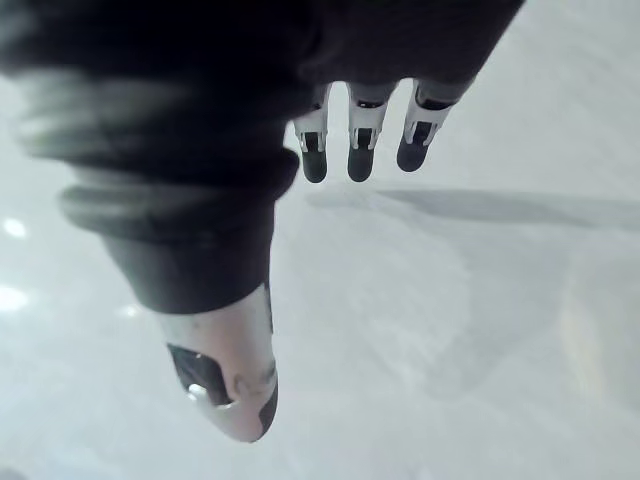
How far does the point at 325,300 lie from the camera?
175 mm

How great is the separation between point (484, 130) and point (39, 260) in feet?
0.935

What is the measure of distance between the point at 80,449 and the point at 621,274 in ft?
1.115

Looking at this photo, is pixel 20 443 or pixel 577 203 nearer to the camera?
pixel 20 443

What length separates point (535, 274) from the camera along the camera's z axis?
7.74 inches

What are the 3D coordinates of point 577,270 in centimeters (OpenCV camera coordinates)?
(17.8, 1.4, 20.1)

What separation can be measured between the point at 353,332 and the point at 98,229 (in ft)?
0.473

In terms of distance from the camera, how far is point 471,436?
16.9 centimetres

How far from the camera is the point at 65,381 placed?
149 mm

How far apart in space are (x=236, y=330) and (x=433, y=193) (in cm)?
17.1

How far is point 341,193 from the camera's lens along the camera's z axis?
0.190 m

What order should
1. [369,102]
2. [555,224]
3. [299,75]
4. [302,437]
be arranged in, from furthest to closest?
[555,224] → [302,437] → [369,102] → [299,75]

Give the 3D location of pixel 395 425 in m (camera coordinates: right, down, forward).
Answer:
(0.046, 0.096, 0.165)

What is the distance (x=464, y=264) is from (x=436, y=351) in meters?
0.057

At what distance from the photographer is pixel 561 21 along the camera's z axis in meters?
0.248

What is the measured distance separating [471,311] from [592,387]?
9.1 cm

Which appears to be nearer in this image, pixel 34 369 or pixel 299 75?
pixel 299 75

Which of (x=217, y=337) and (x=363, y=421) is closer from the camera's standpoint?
(x=217, y=337)

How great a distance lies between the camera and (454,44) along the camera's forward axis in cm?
6.9

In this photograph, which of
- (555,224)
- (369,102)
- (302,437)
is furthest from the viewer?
(555,224)

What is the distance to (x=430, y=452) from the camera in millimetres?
165

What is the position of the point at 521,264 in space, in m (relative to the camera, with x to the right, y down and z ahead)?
(0.136, 0.010, 0.197)

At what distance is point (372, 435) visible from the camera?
0.163m
